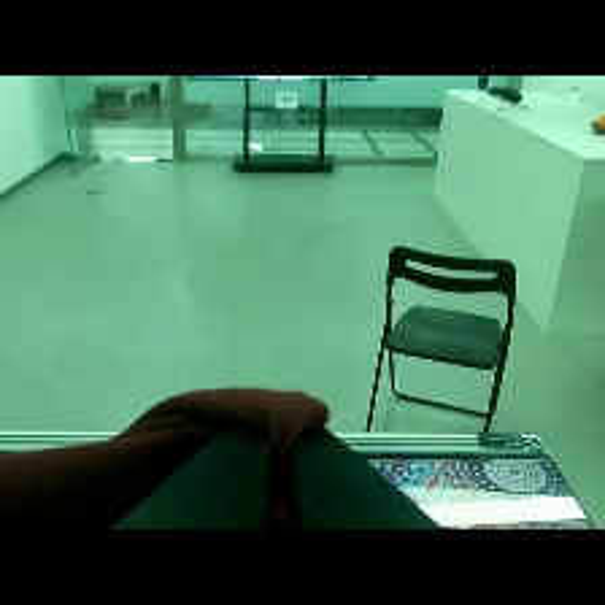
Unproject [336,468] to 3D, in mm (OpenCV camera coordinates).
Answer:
(14, 26, 122)

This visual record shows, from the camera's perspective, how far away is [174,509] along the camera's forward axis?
10.3cm

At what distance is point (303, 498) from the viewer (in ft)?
0.422

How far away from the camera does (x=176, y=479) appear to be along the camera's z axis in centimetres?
11.6

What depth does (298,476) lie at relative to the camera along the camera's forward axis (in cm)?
13.5

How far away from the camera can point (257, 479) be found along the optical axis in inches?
4.70

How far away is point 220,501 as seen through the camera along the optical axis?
0.106 meters

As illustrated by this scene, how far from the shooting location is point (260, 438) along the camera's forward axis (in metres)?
0.139

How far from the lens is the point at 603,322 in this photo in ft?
10.125

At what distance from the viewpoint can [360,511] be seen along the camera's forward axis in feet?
0.339
